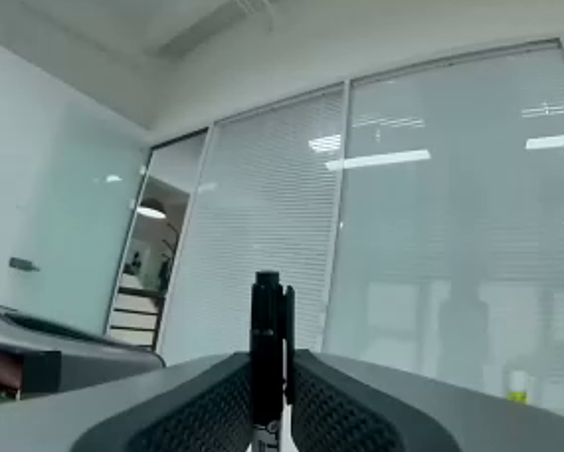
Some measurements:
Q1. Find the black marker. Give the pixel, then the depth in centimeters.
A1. (270, 429), 10 cm

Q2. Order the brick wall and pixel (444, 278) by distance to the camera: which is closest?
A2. I don't see any brick wall in this image.

